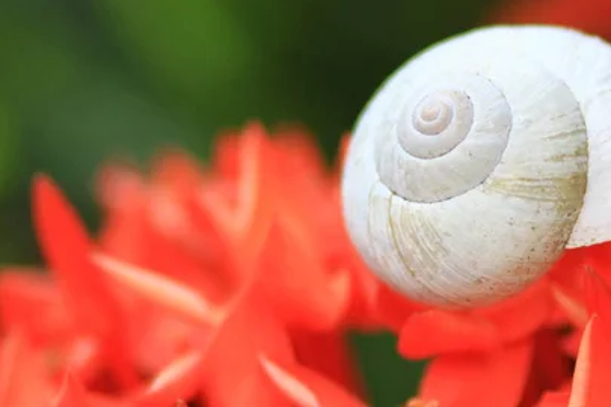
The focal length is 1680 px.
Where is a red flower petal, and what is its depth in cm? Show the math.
Position in the image: (80, 275)
Opposite edges: (35, 178), (130, 385)
Apparent size = sqrt((130 - 35)^2 + (385 - 178)^2) = 228 px
Real size ≈ 1.2 cm
Distance from the camera = focal length * real size / apparent size = 1680 * 1.2 / 228 = 8.8 cm
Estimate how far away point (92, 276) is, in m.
0.092
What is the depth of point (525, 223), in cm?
8.0
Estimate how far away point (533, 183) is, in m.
0.080
